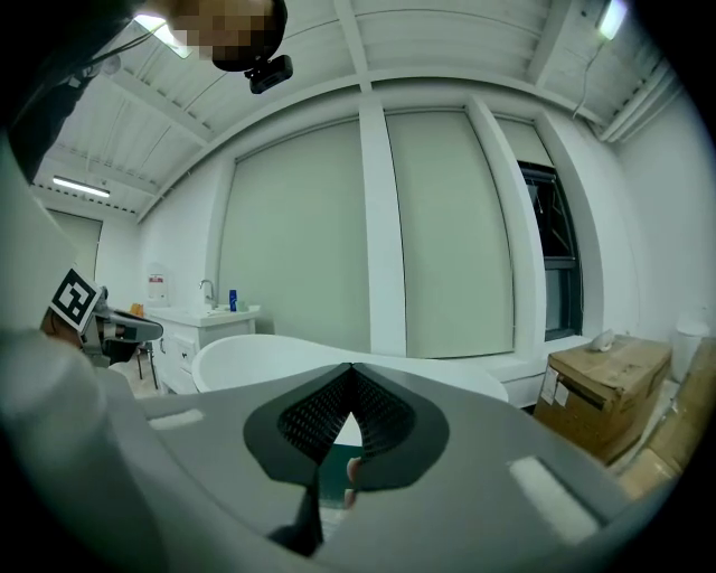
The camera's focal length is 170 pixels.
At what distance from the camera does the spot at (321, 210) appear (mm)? Estimated at 1193 mm.
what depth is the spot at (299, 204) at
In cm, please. 123.2 cm or so.
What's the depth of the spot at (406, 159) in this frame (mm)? The spot at (406, 159) sits about 1079 mm away.
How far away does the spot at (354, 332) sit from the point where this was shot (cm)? It's roughly 110.8 cm from the lens.
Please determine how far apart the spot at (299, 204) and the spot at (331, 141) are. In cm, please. roughly 65.3 cm
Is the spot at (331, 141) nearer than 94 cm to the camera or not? no
